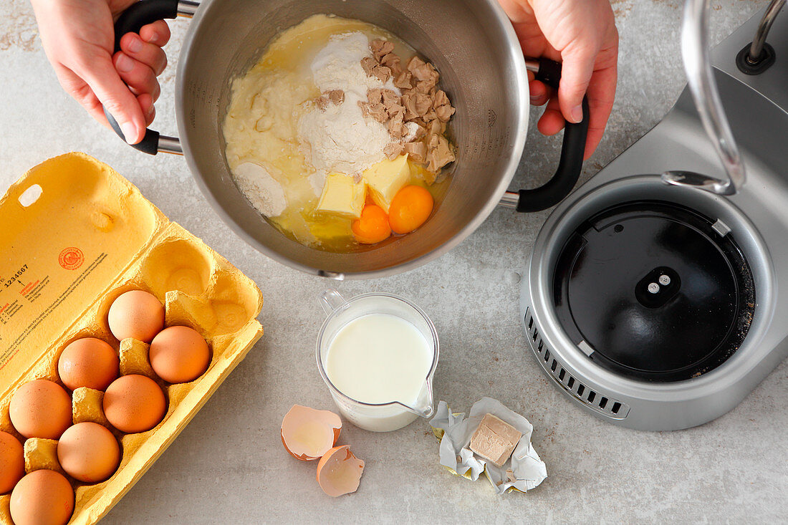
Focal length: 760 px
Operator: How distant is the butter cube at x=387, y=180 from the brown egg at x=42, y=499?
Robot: 0.319 m
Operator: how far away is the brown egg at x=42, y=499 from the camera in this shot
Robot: 0.510 m
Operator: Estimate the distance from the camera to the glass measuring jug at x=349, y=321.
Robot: 0.583 m
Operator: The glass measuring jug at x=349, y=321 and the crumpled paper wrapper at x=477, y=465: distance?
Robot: 0.144 m
